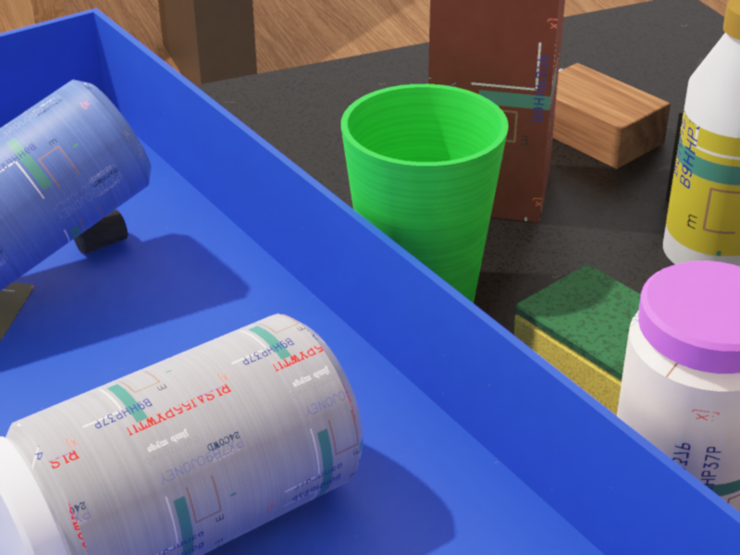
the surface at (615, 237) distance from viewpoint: 74.7 cm
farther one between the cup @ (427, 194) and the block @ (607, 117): the block
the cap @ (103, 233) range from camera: 72.4 cm
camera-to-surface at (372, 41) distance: 240.0 cm
